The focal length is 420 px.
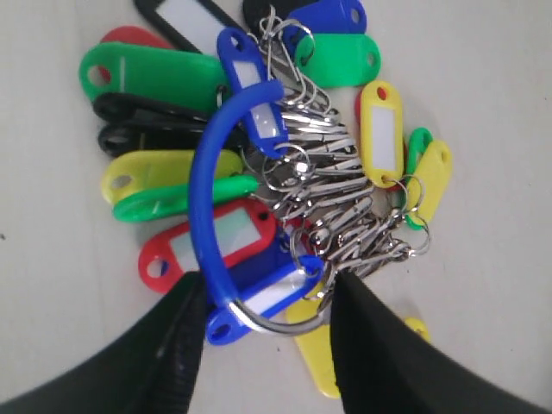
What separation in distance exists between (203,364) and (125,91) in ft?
0.300

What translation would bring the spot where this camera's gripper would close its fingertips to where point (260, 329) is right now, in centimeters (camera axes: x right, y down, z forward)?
(-0.4, 1.2, 1.4)

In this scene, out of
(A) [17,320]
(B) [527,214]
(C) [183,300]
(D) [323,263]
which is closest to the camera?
(C) [183,300]

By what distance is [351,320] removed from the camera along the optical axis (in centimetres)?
9.7

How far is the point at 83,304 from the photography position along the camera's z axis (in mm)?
129

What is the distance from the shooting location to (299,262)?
0.144 meters

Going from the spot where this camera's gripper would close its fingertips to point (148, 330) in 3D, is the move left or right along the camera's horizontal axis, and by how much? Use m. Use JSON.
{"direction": "left", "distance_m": 0.024}

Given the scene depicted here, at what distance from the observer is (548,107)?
25.7cm

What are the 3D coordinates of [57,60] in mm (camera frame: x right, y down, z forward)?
(-67, -39, 132)

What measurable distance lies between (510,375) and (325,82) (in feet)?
0.573

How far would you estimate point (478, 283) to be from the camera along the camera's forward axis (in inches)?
8.37

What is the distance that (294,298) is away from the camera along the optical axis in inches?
5.79

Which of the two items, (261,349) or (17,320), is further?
(261,349)

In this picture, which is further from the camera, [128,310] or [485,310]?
[485,310]

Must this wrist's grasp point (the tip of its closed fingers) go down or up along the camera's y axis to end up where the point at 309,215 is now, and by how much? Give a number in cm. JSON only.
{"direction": "up", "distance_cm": 2.2}

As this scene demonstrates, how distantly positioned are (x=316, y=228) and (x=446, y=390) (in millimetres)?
90

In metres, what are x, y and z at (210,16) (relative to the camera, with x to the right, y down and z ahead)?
(-0.022, -0.061, 0.150)

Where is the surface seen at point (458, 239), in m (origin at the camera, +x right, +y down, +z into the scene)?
(0.090, 0.025, 0.209)

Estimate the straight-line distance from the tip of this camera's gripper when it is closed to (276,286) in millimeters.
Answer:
21

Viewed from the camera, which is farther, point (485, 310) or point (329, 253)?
point (485, 310)

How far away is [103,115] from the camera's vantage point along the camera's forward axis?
0.126 meters

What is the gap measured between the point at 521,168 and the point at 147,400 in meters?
0.239

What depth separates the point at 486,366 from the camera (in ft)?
0.684

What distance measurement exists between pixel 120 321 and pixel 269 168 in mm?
69

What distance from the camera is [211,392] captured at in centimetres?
14.4

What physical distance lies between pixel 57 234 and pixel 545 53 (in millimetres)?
283

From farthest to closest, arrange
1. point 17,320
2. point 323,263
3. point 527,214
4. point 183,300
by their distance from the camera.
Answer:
point 527,214 > point 323,263 > point 17,320 > point 183,300
